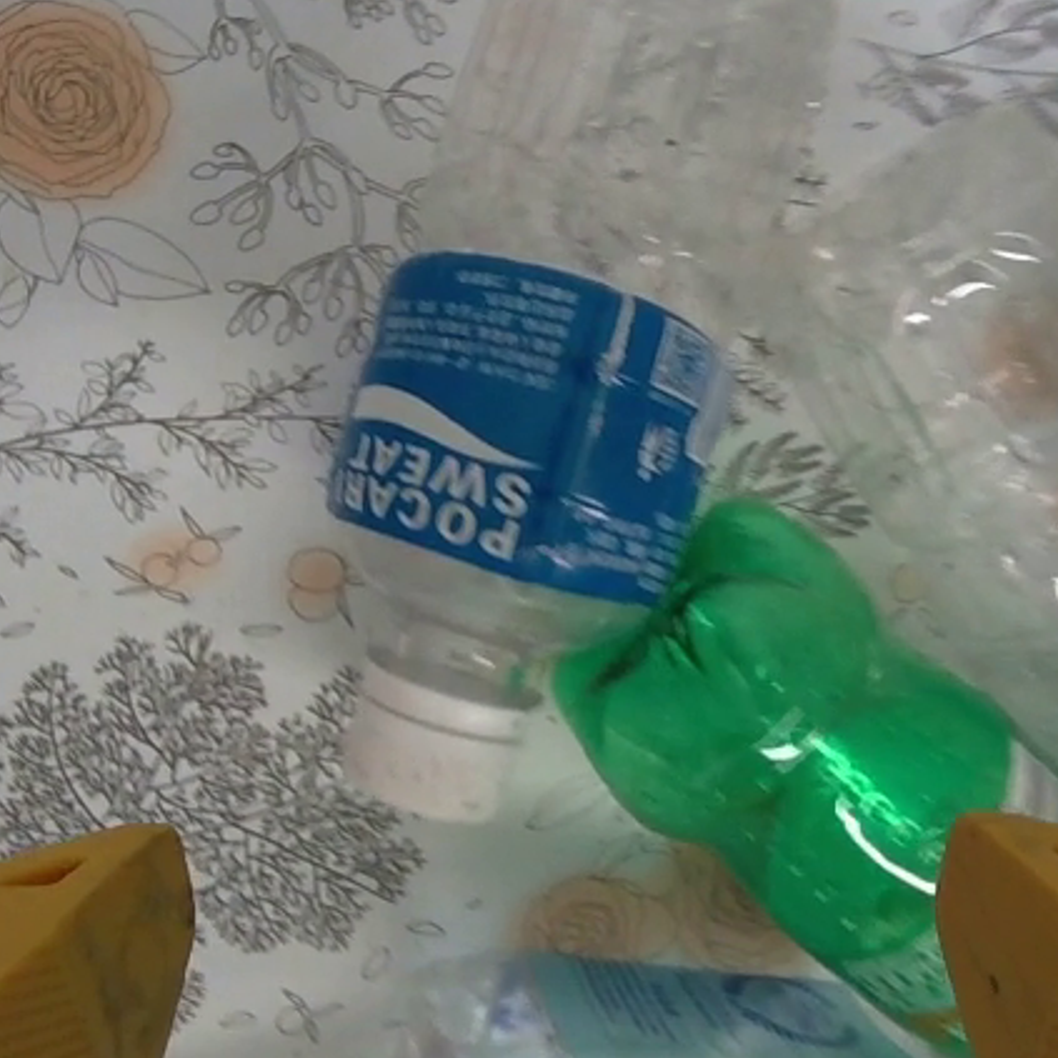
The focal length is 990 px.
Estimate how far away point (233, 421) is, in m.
0.198
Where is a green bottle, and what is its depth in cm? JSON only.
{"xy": [809, 754], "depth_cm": 16.9}
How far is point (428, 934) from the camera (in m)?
0.209
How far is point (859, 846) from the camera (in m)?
0.170
